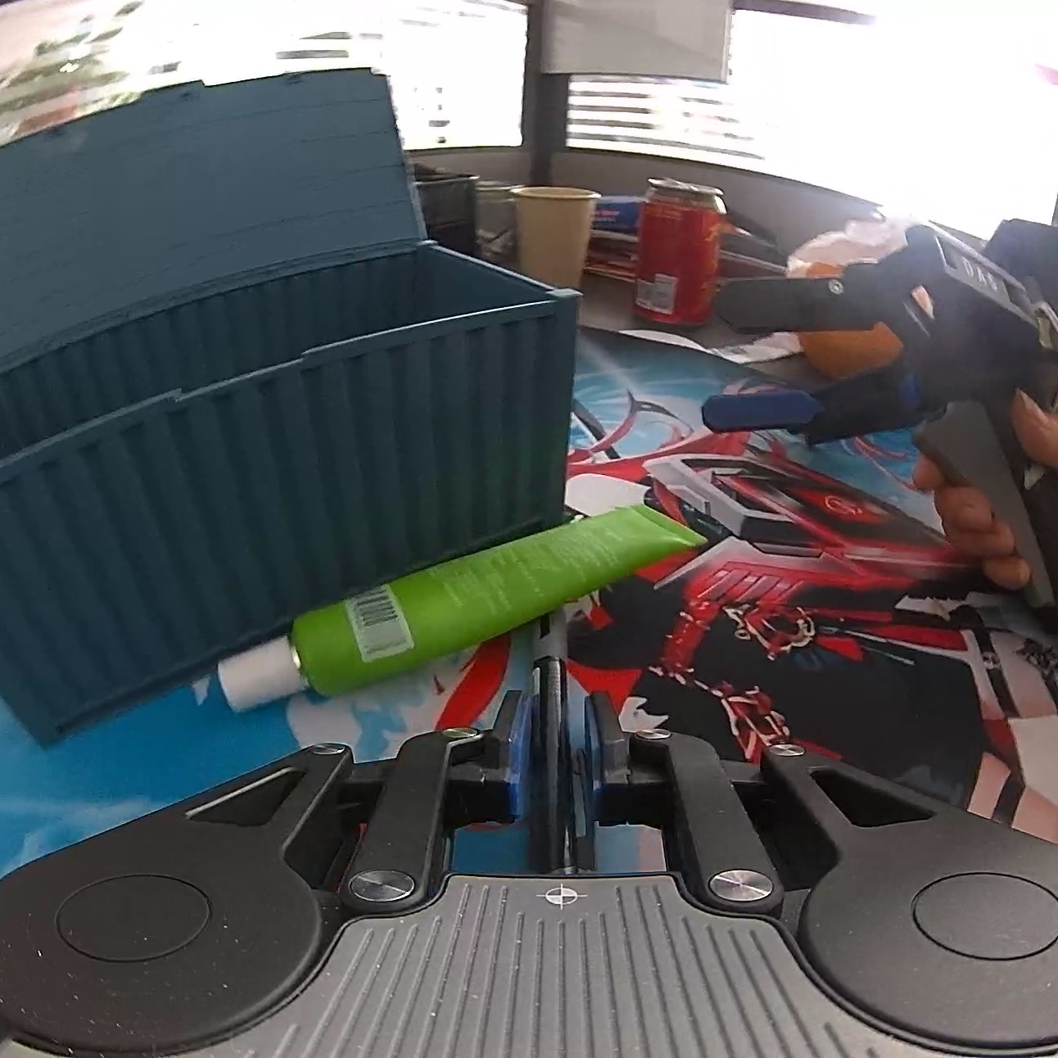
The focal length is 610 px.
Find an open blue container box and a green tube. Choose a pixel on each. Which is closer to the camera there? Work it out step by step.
Open blue container box: pixel (252, 451), depth ≈ 15.0 cm
Green tube: pixel (480, 587), depth ≈ 19.0 cm
Depths: 15.0 < 19.0
Closer to the camera: open blue container box
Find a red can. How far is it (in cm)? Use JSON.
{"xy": [677, 250], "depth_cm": 42.2}
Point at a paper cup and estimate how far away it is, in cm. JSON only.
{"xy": [554, 230], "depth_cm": 48.5}
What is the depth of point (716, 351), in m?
0.426
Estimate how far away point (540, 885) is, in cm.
6.1
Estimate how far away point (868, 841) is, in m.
0.062
